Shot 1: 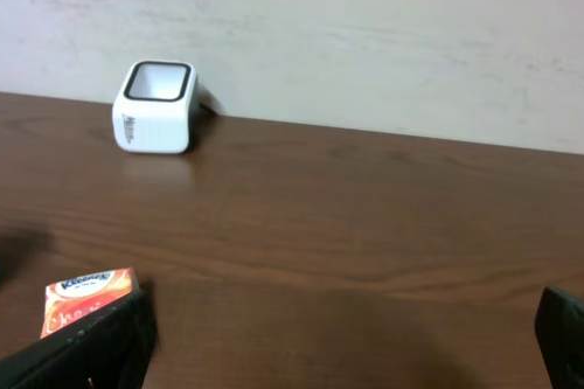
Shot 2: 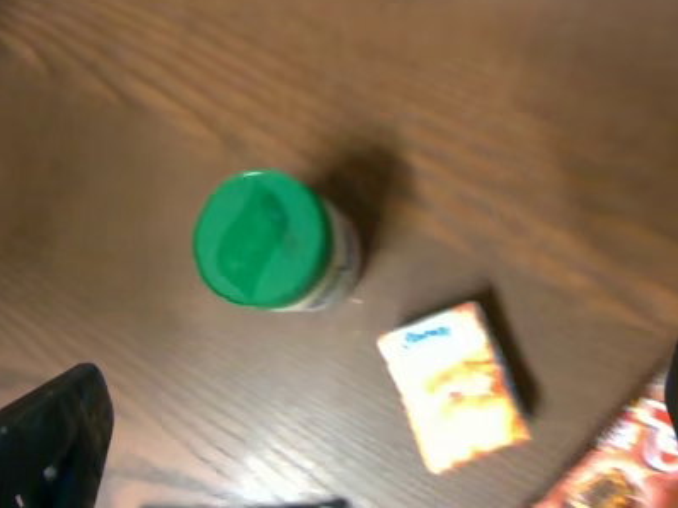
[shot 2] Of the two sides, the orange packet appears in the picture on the right.
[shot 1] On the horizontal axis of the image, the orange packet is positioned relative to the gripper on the left.
